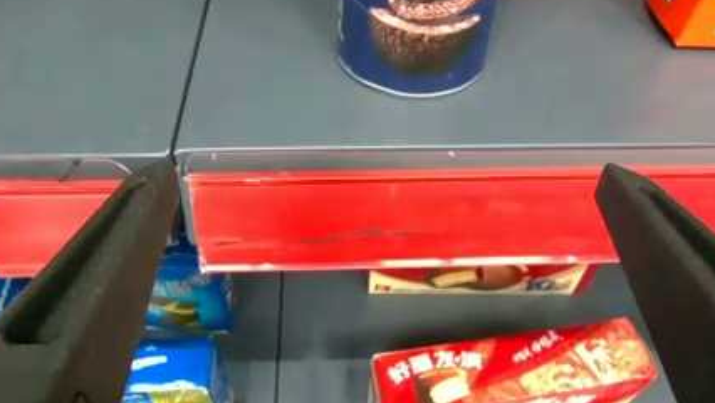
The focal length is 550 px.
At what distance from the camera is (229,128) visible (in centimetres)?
21.5

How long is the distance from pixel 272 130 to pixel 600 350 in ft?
1.25

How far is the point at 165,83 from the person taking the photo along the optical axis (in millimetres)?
230

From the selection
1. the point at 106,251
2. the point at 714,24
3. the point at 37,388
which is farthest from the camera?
the point at 714,24

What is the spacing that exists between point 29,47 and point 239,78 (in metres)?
0.10

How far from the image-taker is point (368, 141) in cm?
21.6

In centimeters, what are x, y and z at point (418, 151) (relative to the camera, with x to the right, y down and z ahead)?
(2.4, -2.0, 21.6)

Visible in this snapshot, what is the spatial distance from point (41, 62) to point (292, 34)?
11.1 cm

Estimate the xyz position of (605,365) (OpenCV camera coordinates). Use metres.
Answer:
(0.207, 0.137, 0.461)

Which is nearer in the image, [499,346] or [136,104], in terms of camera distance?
[136,104]

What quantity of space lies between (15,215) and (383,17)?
16.0 centimetres

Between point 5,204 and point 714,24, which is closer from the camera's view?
point 5,204

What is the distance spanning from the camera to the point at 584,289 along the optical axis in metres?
0.62

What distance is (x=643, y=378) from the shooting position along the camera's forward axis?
461 millimetres

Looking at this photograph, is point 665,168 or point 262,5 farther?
point 262,5

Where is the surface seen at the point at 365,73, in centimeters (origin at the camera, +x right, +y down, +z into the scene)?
(0.3, -5.4, 23.1)

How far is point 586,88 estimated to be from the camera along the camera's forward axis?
9.40 inches

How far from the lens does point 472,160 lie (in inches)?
8.54

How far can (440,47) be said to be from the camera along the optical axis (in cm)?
21.8

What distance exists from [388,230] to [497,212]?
0.147 ft

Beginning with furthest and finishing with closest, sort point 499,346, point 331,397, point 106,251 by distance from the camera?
point 331,397, point 499,346, point 106,251

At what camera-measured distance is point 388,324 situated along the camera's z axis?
0.59 metres

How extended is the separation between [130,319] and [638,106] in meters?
0.22
